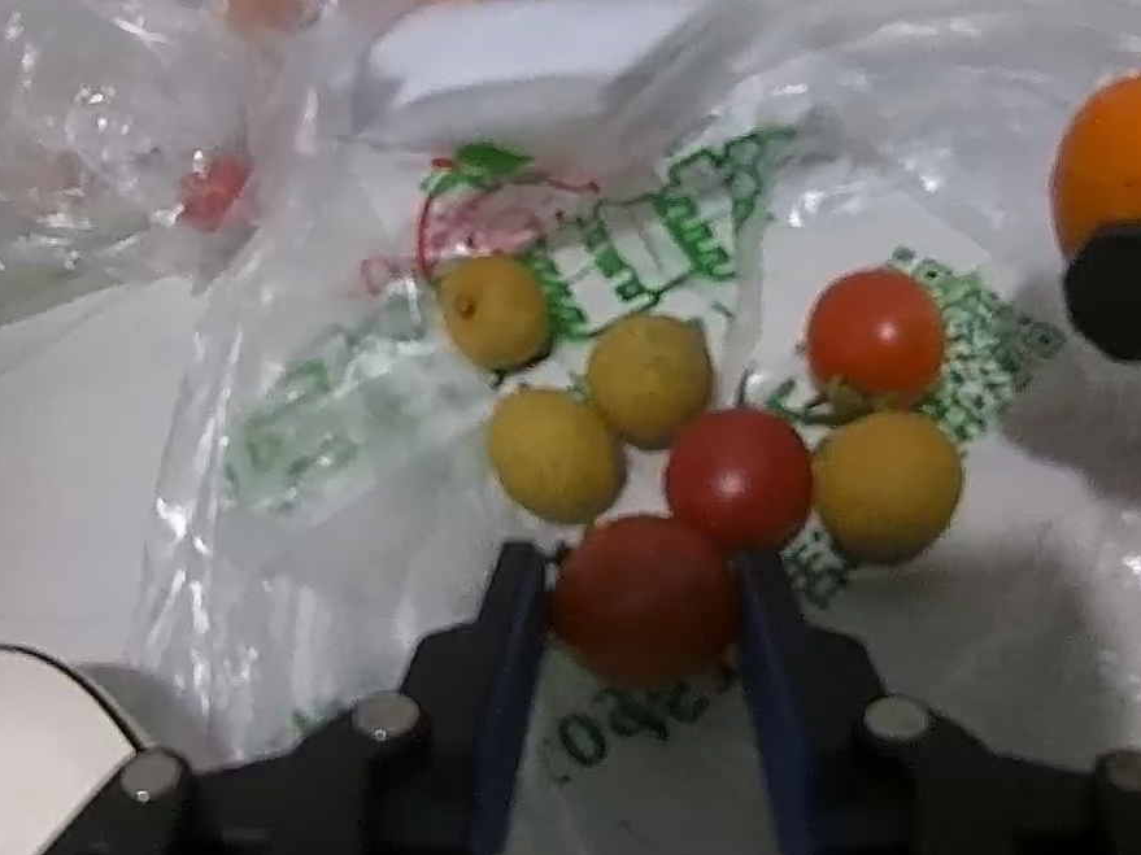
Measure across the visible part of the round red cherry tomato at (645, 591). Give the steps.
Physical size ≈ 2.7 cm
Endpoints: (645, 514), (645, 688)
Size in the image = 688 - 514 = 174 px
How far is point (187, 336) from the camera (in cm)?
23.2
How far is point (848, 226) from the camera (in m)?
0.189
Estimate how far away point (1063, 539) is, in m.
0.128
